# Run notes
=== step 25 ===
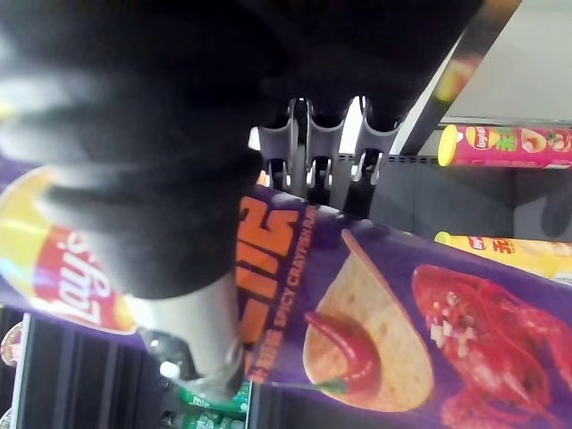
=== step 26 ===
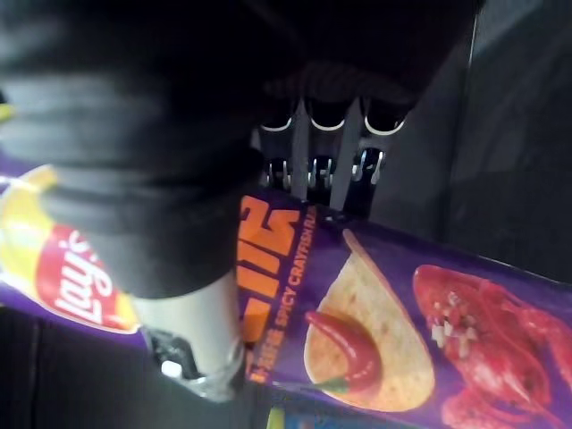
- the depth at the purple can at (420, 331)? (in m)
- 0.088 m.
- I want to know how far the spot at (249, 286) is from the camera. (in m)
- 0.086 m.
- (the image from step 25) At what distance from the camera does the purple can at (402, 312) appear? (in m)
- 0.088 m.
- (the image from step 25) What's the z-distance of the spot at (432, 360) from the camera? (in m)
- 0.086 m.
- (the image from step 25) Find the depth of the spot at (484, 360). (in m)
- 0.085 m.
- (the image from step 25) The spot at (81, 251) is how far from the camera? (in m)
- 0.082 m.
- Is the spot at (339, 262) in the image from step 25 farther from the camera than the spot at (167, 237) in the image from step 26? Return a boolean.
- True
